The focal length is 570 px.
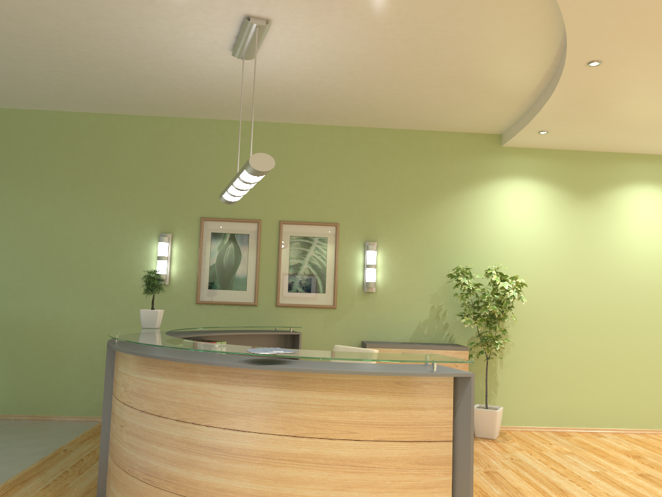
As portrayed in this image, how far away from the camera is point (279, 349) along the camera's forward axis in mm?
3188

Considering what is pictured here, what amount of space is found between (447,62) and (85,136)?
4.22m

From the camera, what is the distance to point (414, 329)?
21.9 feet

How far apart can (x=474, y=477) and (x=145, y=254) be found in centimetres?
420

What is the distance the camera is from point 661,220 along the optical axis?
698cm

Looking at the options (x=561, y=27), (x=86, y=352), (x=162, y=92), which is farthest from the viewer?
(x=86, y=352)

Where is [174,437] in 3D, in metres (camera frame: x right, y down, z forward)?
(-0.87, 1.04, 3.18)

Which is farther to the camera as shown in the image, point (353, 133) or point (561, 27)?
point (353, 133)

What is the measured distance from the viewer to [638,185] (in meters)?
7.00

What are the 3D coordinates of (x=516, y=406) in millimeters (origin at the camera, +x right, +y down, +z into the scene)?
(2161, 1830, 6665)

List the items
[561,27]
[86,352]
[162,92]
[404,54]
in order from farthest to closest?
1. [86,352]
2. [162,92]
3. [404,54]
4. [561,27]

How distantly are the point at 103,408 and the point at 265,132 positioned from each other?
3.81m

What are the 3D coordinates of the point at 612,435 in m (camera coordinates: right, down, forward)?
(3.23, 2.14, 6.58)

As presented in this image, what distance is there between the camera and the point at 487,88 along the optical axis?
18.1 ft

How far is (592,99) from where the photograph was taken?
17.4 ft

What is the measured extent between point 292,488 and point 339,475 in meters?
0.25

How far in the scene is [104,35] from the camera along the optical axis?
4.67 metres

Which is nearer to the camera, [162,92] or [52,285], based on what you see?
[162,92]

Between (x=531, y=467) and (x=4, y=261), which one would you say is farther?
(x=4, y=261)

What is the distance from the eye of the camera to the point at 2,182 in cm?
654

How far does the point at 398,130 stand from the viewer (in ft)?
22.6

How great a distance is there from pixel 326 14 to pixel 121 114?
3.47 metres

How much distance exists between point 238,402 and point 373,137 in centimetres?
451
